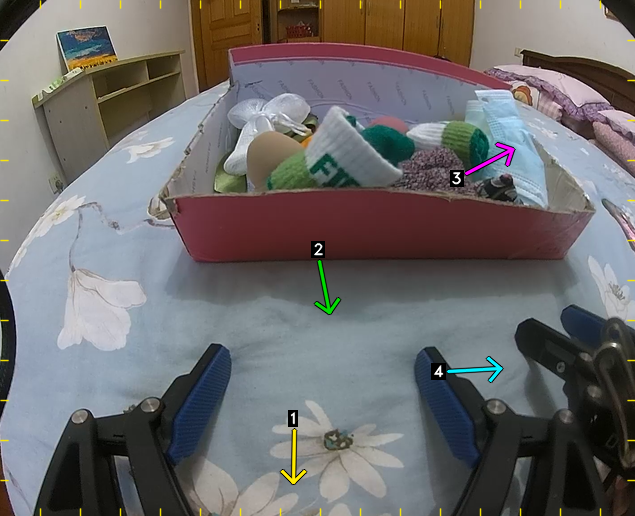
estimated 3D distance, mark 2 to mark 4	8.8 centimeters
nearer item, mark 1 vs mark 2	mark 1
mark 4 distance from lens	10.1 centimeters
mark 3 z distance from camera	15.7 centimeters
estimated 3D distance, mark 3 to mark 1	24.1 centimeters
